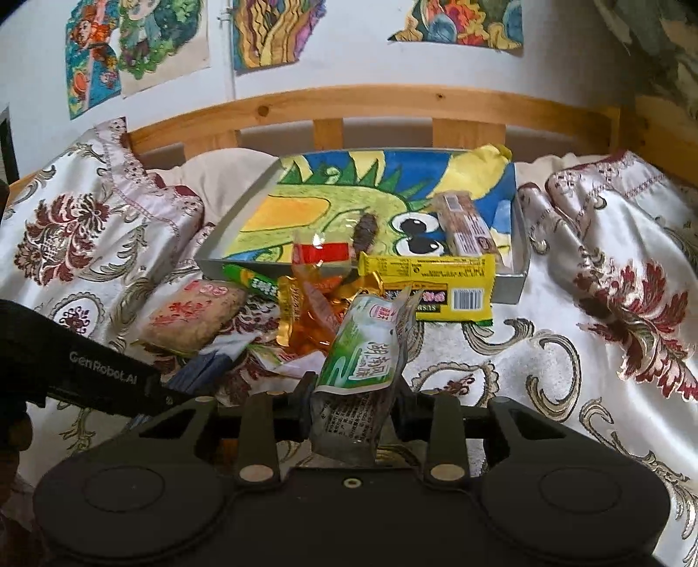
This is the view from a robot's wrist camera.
Could you check if the yellow bar at pixel x=428, y=268 is closer to the camera than 300mm?
yes
distance camera the brown bar at pixel x=465, y=227
I need it in mm.
Along the camera's viewing axis, the brown bar at pixel x=465, y=227 is 297mm out.
Which is farther out, the wooden headboard at pixel x=349, y=105 or the grey tray at pixel x=511, y=284?
Depth comparison of the wooden headboard at pixel x=349, y=105 and the grey tray at pixel x=511, y=284: the farther is the wooden headboard.
